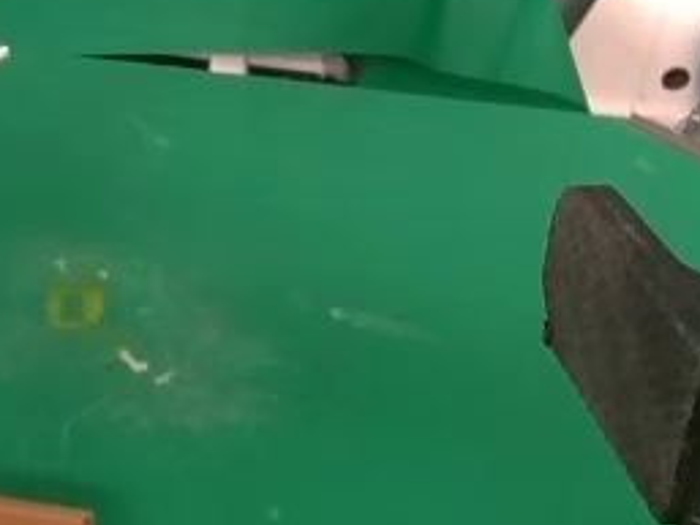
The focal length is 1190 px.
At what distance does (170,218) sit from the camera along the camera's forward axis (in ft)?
2.547

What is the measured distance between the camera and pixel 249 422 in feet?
2.133

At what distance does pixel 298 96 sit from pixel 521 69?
57.1 cm

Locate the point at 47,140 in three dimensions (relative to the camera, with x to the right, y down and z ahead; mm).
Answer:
(-215, -86, 822)

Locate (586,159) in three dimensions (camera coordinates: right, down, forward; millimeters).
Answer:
(169, -79, 934)

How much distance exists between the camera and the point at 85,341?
2.206 feet

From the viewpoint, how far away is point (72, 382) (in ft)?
2.115

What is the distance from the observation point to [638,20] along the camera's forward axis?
6.897 ft

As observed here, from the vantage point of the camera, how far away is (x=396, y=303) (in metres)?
0.755

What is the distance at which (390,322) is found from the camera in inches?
29.22

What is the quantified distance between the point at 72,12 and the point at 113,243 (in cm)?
75.5

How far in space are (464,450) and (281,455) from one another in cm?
10.0

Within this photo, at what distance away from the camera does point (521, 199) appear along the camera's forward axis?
2.865 ft

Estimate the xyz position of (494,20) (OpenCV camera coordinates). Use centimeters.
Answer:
(16.3, -28.7, 144.5)

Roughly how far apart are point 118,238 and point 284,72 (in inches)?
32.00

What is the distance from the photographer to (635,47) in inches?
83.78
